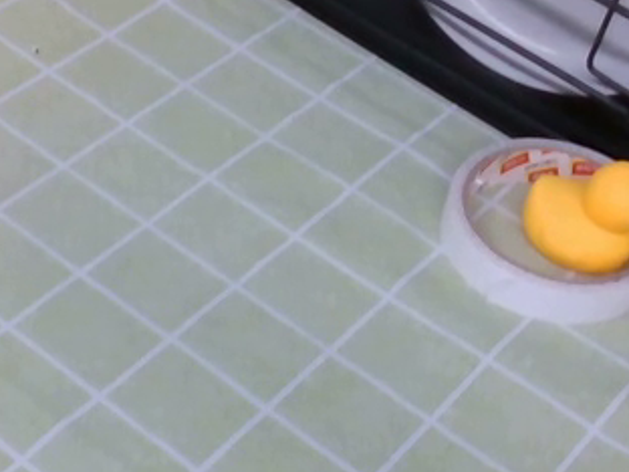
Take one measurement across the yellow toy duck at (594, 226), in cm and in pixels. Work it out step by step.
Physical span ≈ 4.0 cm
Edges: (585, 178), (604, 273)
Span in the image = √((604 - 585)² + (273 - 178)²) = 97 px
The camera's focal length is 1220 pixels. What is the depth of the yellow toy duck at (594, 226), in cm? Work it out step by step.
Depth = focal length · physical span / span in the image = 1220 · 4.0 / 97 = 50.3 cm
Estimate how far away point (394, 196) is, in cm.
53.4
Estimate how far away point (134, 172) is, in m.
0.520
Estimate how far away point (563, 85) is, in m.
0.557
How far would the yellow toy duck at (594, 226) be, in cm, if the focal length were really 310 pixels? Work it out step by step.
Depth = focal length · physical span / span in the image = 310 · 4.0 / 97 = 12.8 cm
